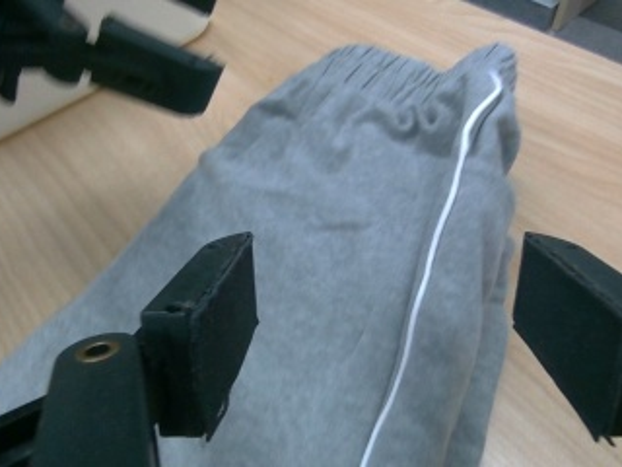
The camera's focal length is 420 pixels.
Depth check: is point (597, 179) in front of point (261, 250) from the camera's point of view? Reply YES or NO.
NO
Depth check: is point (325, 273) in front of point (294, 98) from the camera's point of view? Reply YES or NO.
YES
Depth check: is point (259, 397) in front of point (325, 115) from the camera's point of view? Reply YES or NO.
YES
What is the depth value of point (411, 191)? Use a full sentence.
Looking through the camera, point (411, 191) is about 19.8 cm away.
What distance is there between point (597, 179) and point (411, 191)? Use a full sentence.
Taking depth into account, point (597, 179) and point (411, 191) are 13.0 cm apart.
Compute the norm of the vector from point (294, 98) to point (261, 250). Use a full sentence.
As the crow flies, point (294, 98) to point (261, 250) is 10.3 cm.
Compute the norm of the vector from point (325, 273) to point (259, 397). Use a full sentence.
The estimated distance from point (259, 397) to point (325, 273) is 5.9 cm.
